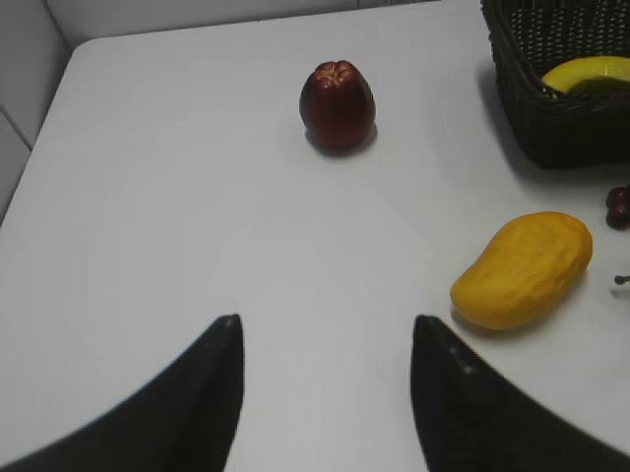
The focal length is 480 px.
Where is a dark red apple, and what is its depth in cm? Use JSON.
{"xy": [338, 105], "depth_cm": 44.8}
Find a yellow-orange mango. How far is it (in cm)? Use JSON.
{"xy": [524, 268], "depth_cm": 34.6}
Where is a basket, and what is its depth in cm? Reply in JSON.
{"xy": [561, 128], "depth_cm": 40.2}
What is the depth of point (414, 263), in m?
0.42
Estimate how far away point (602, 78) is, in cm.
45.1
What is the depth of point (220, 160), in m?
0.50
